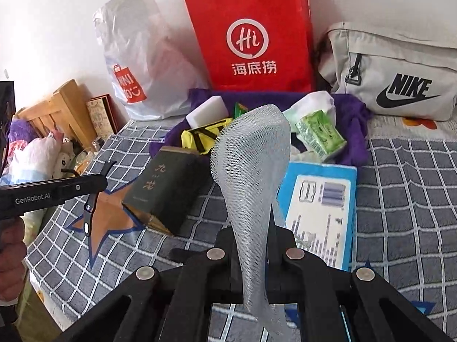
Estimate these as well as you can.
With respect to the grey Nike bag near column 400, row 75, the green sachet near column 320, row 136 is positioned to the left in the frame.
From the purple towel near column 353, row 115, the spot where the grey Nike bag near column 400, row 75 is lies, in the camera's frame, 3.9 inches right, 3.1 inches up and 1.0 inches back.
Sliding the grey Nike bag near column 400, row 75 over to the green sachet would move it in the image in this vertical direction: down.
